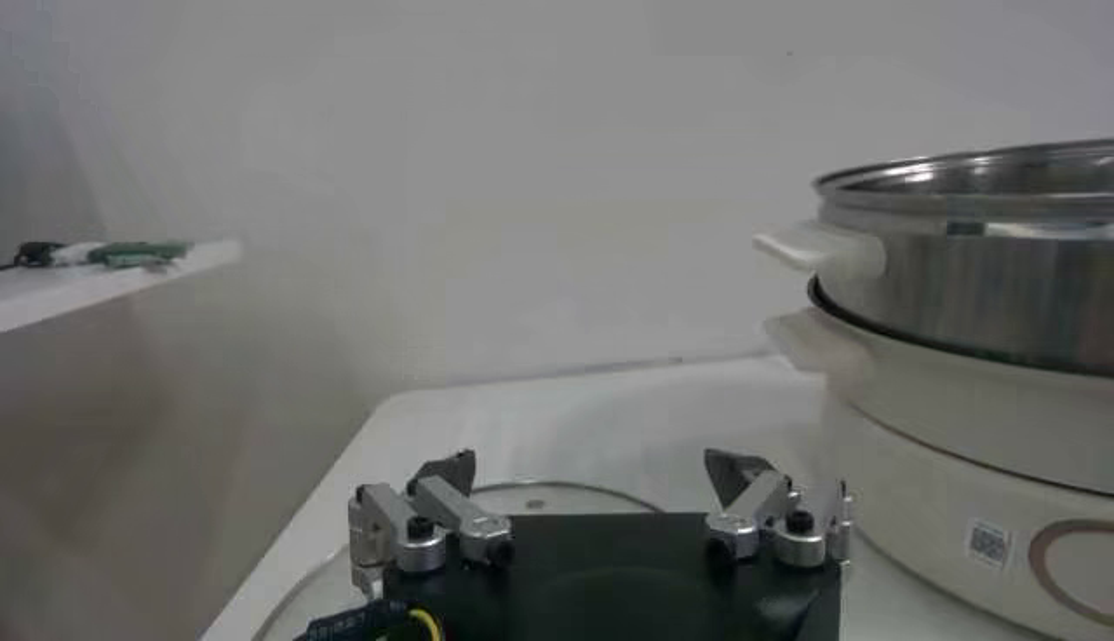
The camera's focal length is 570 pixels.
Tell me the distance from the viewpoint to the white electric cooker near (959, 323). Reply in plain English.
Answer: In this image, the depth of the white electric cooker near (959, 323) is roughly 10 inches.
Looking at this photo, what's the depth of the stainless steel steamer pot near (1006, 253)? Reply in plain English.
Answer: The camera sees the stainless steel steamer pot near (1006, 253) at a depth of 9 inches.
